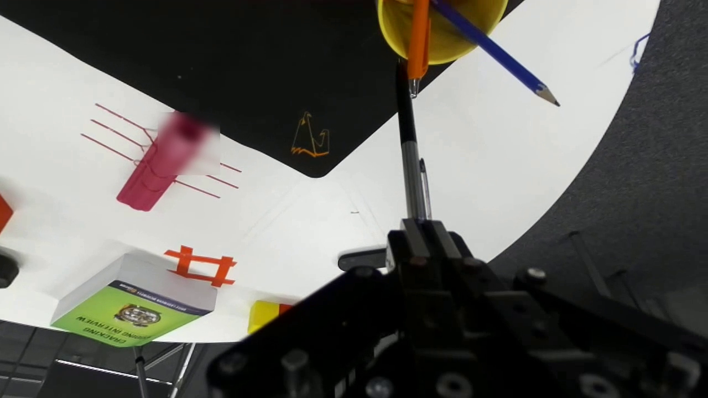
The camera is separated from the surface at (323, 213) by 21.6 in.
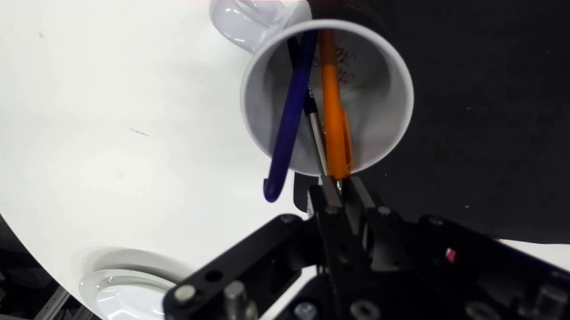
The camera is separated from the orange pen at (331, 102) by 7.1 in.
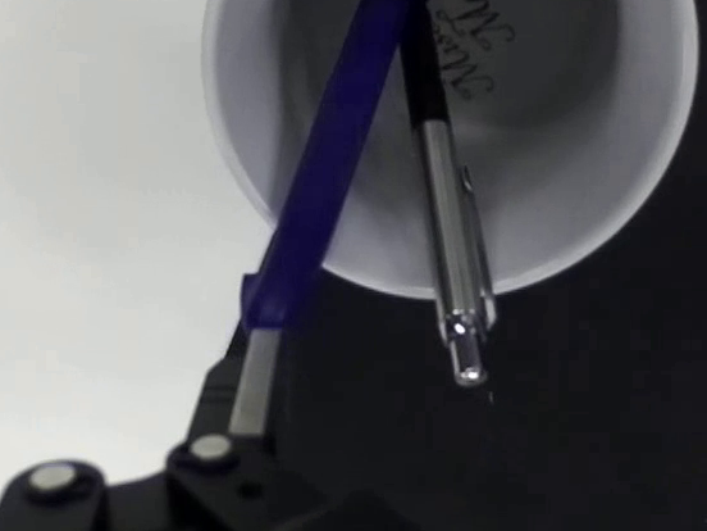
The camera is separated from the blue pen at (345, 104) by 7.0 in.
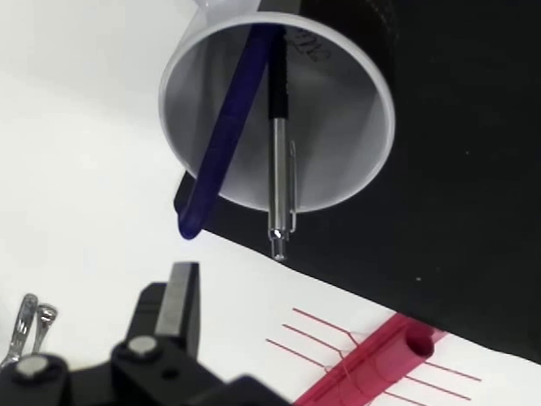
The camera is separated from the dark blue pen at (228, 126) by 9.6 in.
